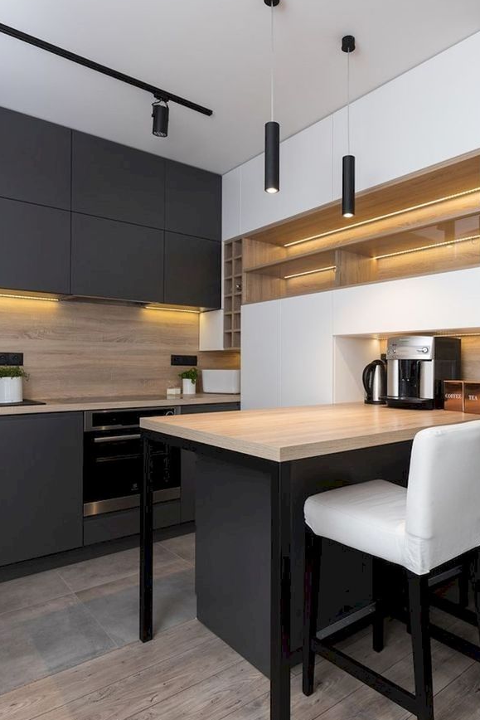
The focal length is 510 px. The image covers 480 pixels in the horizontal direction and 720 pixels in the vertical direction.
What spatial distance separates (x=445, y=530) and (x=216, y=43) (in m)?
2.27

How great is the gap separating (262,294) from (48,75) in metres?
1.94

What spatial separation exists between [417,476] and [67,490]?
222cm

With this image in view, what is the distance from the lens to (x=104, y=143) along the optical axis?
336cm

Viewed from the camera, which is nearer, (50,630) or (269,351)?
(50,630)

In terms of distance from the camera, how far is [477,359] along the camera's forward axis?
268cm

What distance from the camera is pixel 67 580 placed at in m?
2.81

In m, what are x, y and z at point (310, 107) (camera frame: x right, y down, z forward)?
(0.41, -1.48, 2.89)

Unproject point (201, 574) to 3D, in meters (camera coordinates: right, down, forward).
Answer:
(-0.16, 0.92, 2.23)

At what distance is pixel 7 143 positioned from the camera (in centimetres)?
300

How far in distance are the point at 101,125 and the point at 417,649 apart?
3181 mm

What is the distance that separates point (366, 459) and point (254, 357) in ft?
5.34

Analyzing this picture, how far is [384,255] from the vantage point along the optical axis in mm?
3092

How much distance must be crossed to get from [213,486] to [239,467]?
0.74 feet

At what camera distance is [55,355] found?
3.53m

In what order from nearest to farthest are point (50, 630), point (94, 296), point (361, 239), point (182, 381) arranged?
point (50, 630), point (361, 239), point (94, 296), point (182, 381)

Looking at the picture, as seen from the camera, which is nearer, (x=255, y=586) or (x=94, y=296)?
(x=255, y=586)

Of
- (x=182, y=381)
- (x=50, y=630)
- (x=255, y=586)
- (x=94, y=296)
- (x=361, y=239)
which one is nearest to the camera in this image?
(x=255, y=586)

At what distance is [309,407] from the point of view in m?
2.54

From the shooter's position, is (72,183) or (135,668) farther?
(72,183)

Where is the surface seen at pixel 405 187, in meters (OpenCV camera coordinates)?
(0.88, -0.91, 2.61)

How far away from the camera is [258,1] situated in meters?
2.04

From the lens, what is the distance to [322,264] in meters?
3.38
